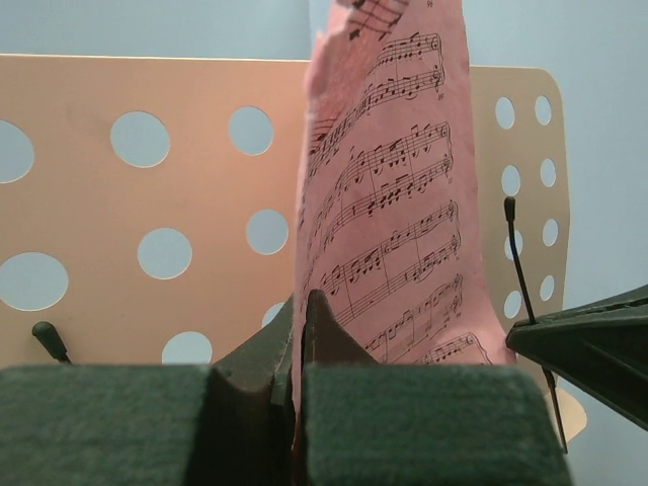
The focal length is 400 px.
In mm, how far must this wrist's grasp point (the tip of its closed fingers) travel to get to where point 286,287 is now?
29

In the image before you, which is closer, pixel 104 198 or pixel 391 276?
pixel 104 198

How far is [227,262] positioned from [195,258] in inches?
0.50

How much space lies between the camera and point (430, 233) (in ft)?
0.703

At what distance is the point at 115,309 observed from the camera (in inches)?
5.50

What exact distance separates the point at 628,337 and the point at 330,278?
158 millimetres

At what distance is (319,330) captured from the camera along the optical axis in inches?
3.97

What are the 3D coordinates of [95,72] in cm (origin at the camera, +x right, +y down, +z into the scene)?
(-7.7, -5.8, 13.0)

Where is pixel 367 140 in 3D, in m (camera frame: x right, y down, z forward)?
(0.016, -0.045, 0.165)

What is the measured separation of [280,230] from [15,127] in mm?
96

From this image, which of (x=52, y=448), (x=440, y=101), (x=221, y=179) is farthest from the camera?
(x=440, y=101)

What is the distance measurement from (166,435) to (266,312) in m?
0.143

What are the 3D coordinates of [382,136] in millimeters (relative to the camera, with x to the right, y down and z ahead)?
(24, -49, 174)

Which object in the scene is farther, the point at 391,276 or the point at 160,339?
the point at 391,276

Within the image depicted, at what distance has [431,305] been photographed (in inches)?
8.84

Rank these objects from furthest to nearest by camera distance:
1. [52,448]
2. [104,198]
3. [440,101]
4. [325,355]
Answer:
[440,101] > [104,198] > [325,355] > [52,448]

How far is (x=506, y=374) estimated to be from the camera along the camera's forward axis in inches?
1.29

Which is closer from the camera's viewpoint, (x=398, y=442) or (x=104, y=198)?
(x=398, y=442)

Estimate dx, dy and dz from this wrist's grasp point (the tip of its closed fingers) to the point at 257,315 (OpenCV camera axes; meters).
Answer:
(-0.023, 0.010, 0.020)

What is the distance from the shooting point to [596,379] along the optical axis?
0.211 m

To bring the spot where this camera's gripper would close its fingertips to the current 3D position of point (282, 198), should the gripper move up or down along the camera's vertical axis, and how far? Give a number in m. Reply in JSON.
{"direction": "up", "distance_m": 0.040}

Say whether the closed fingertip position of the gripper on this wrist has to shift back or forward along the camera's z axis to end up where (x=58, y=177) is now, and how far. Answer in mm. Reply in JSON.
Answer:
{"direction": "back", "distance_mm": 22}

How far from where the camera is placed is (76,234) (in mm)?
131

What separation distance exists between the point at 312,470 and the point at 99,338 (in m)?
0.135

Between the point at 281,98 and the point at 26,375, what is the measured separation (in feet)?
0.501

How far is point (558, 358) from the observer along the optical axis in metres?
0.219

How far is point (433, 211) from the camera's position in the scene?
21.2 cm
